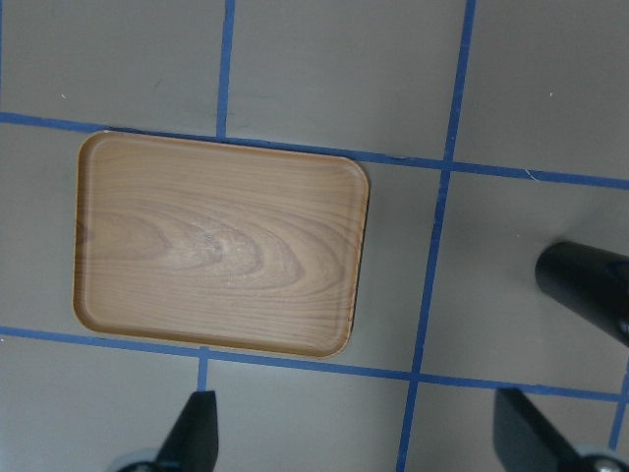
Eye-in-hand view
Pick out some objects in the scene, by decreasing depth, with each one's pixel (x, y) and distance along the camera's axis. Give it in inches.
1. brown wooden tray: [182, 240], 19.9 in
2. black cylinder: [593, 282], 15.8 in

